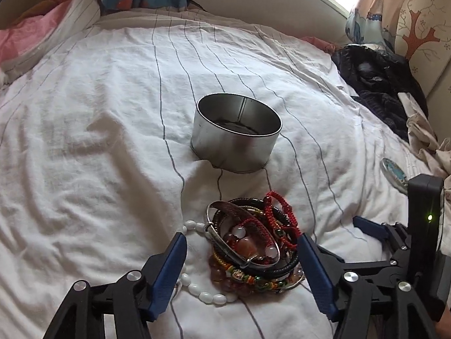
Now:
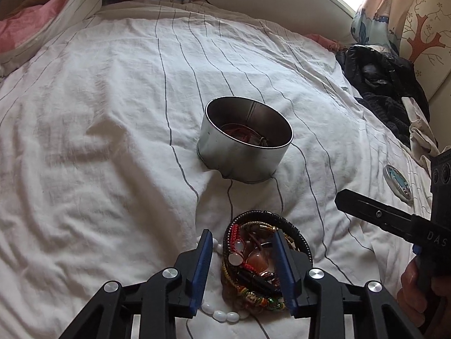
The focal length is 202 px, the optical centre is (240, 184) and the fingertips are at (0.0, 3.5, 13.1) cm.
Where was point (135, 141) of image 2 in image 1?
[129, 134]
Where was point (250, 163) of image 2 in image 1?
[240, 153]
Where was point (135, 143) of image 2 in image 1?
[130, 136]
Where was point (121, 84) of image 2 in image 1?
[119, 87]
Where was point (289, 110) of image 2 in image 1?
[281, 107]
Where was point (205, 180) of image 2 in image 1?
[193, 167]
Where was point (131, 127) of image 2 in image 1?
[127, 123]
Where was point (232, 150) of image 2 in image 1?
[223, 140]
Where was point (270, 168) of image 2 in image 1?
[260, 159]
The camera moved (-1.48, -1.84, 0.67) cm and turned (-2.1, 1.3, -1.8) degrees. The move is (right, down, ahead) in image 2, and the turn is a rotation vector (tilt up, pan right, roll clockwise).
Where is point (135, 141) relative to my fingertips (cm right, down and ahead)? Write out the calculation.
In image 1: (129, 134)
Lens distortion: too large to triangulate
Depth: about 15.1 cm
Right of the camera: about -8.9 cm
Down from the camera: about -3.7 cm
From the fingertips = (right, down, depth) - fingertips = (-8.9, -3.7, 15.1) - (0.0, 3.5, 13.1) = (-8.9, -7.2, 2.0) cm
Between the fingers? no
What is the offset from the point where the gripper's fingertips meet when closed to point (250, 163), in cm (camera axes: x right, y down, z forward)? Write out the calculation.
In image 1: (240, 153)
Lens distortion: small
Corrected for the turn = (240, 153) rotated by (2.1, -1.3, 1.8) degrees = (236, 145)
Disparity in y = 145 - 163 = -18 px
Pixels from centre = 145 - 184 = -39 px
Depth = (focal length * move down - pixels from centre * move ahead) / disparity = (202 * (-1.84) - (-39) * 0.67) / (-18) = (-371.68 - (-26.13)) / (-18) = -345.55 / (-18) = 19.2 cm
Right of the camera = (x - centre x) * depth / focal length = (250 - 240) * 19.2 / 202 = 1.0 cm
Down from the camera = (y - centre y) * depth / focal length = (163 - 184) * 19.2 / 202 = -2.0 cm
From the fingertips = (right, down, depth) - fingertips = (1.0, -2.0, 19.2) - (0.0, 3.5, 13.1) = (1.0, -5.5, 6.1) cm
Between the fingers? no
